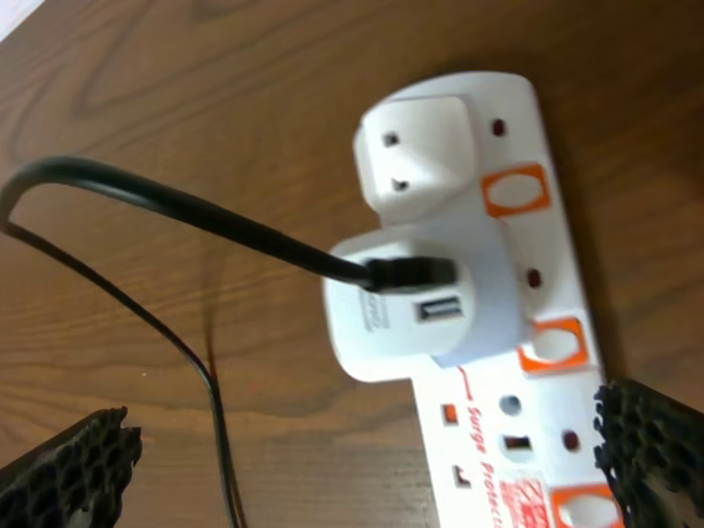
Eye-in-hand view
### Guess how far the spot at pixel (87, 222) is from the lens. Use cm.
34.0

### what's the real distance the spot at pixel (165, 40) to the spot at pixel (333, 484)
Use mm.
280

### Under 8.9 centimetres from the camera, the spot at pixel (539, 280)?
no

